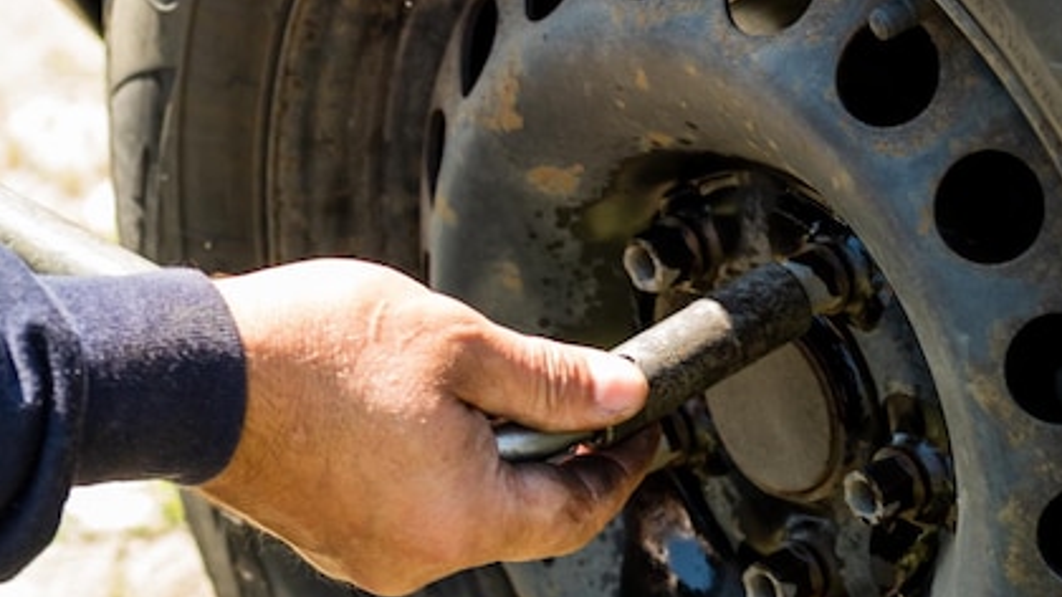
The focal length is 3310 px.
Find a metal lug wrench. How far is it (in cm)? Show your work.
Position in the image: (704, 347)
Edges: (509, 461), (843, 266)
Apparent size = √((843 − 509)² + (461 − 266)²) = 387 px
Real size ≈ 11.5 cm
Depth = focal length × real size / apparent size = 3310 × 11.5 / 387 = 98.4 cm
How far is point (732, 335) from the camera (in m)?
0.98
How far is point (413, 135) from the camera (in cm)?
118.7
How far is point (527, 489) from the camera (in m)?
0.97
